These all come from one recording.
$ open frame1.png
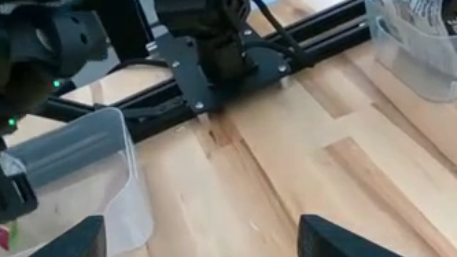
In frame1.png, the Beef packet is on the right.
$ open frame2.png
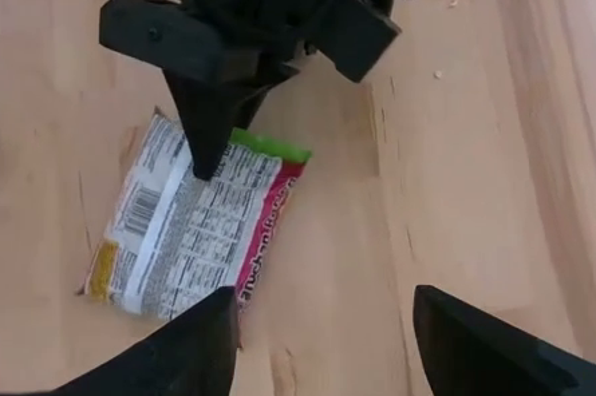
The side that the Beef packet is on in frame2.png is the left.
